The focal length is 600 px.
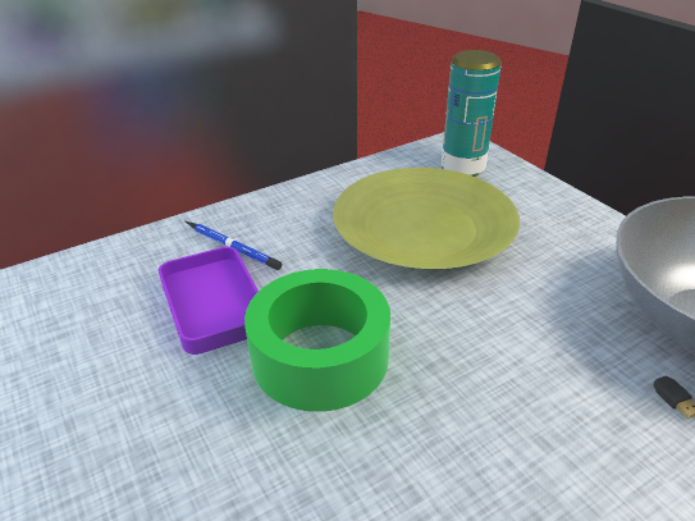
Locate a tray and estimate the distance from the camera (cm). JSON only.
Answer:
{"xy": [207, 298], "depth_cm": 54.4}

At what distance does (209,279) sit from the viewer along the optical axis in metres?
0.57

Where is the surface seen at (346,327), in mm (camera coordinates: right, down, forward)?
(-1, 57, 512)

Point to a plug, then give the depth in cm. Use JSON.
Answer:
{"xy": [676, 396], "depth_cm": 44.1}

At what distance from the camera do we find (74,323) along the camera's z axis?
0.53 meters

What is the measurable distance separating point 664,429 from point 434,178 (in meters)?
0.36

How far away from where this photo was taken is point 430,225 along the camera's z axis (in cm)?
63.2

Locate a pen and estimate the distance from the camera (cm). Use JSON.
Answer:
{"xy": [237, 246], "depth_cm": 60.1}

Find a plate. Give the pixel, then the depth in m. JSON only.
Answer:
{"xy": [426, 218], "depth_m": 0.644}

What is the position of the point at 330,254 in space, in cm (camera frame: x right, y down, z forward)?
(-1.7, -0.6, 60.2)

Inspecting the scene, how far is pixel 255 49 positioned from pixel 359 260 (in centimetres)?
48.3

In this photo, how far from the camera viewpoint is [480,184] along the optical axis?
665 mm

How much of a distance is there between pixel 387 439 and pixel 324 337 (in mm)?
115

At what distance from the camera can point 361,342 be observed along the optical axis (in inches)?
17.13

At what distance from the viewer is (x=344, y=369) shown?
423mm

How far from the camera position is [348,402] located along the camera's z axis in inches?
17.56

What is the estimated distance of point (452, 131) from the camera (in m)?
0.69
